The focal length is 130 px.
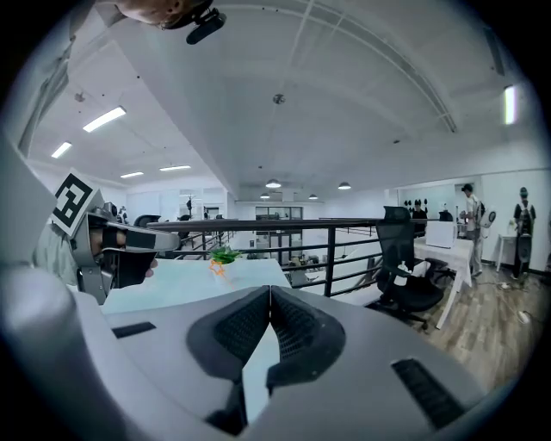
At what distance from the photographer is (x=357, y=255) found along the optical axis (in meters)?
3.092

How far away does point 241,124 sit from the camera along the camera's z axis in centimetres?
262.4

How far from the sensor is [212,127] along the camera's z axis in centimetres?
182.8

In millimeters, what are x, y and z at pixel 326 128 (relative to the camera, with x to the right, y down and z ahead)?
(1422, -2533, 2886)

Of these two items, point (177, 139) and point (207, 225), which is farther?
point (177, 139)

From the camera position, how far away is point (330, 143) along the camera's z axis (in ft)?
11.522

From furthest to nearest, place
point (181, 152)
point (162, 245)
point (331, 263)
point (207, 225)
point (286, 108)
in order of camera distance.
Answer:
point (181, 152)
point (286, 108)
point (331, 263)
point (207, 225)
point (162, 245)

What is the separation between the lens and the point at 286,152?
13.611 feet

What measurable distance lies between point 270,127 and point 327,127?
1.508 meters

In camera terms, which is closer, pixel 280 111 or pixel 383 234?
pixel 383 234

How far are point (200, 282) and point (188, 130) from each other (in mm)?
1833

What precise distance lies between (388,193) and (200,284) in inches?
259.44

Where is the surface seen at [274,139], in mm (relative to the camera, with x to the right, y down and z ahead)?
(18, -2444, 3424)

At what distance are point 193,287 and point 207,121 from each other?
2.290 meters

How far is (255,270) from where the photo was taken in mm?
683

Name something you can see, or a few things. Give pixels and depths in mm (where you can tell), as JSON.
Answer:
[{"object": "star", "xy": [214, 268], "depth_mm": 500}, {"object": "black office chair", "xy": [417, 296]}, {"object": "small green potted plant", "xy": [226, 254], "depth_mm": 525}]

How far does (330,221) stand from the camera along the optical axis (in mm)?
1085

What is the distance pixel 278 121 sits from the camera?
2688 millimetres
